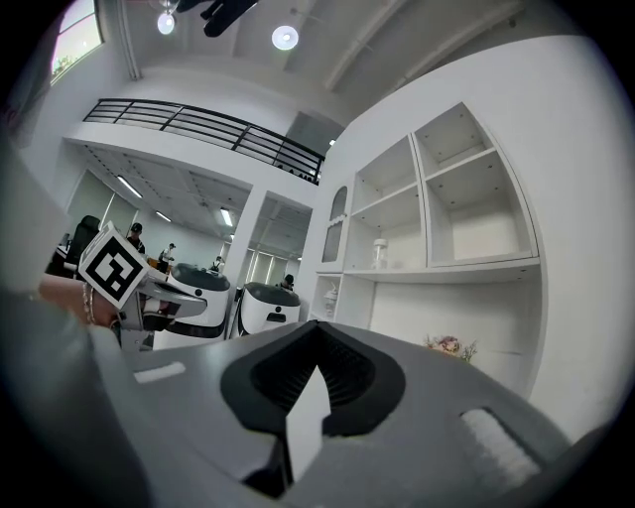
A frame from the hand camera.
### Compute the depth of the surface at [304, 297] in camera coordinates.
1.61 m

### Along the viewing direction, how far away is the surface at [414, 321]?
0.55 m

### Range to the surface at [237, 352]?
0.06 m

